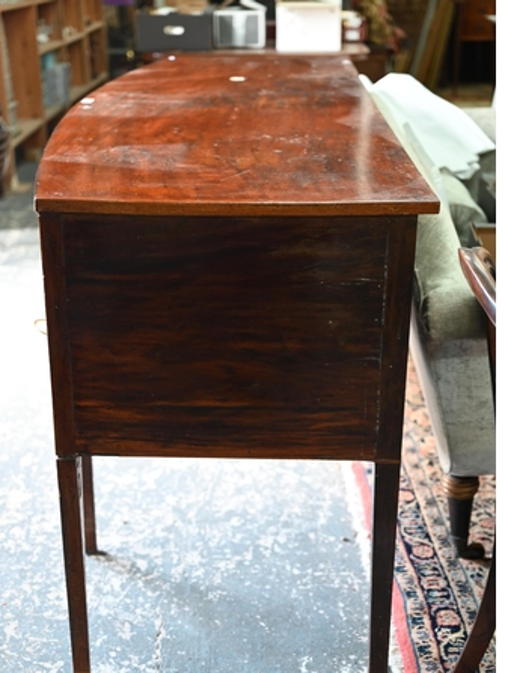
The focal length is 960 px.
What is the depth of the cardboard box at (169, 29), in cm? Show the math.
Opposite edges: (135, 32), (212, 29)
True span ≈ 30.8 cm
Span in the image = sqrt((212 - 135)^2 + (32 - 29)^2) = 77 px
Depth = focal length * true span / span in the image = 960 * 30.8 / 77 = 384.0 cm
